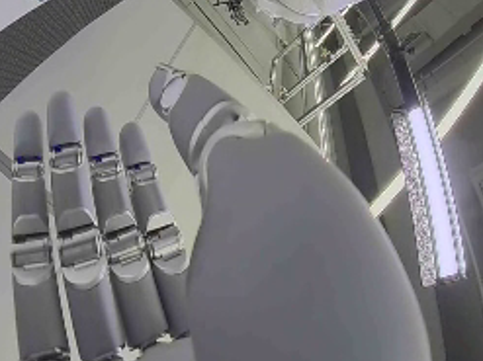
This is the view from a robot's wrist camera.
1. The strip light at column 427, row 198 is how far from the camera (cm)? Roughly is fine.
54 centimetres.
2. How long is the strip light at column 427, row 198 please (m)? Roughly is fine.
0.36 metres.
